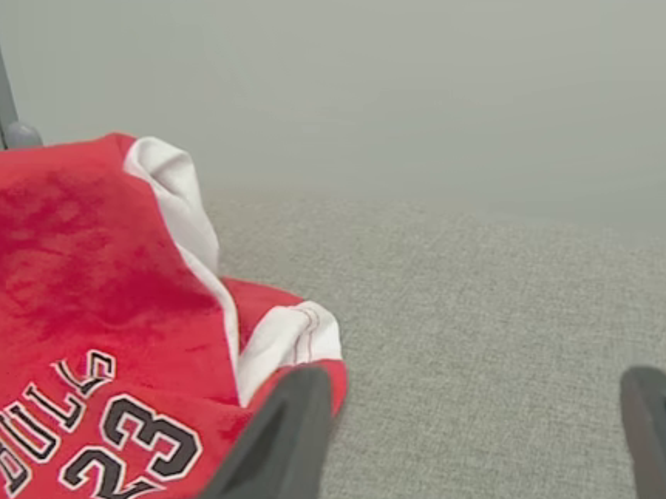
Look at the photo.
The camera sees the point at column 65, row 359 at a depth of 265 millimeters.
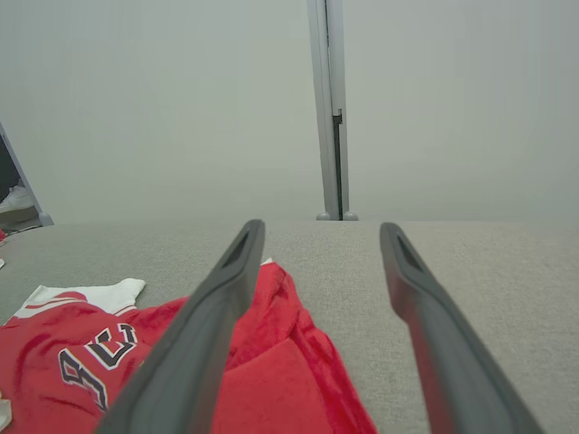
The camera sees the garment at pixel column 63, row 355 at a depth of 234 millimeters.
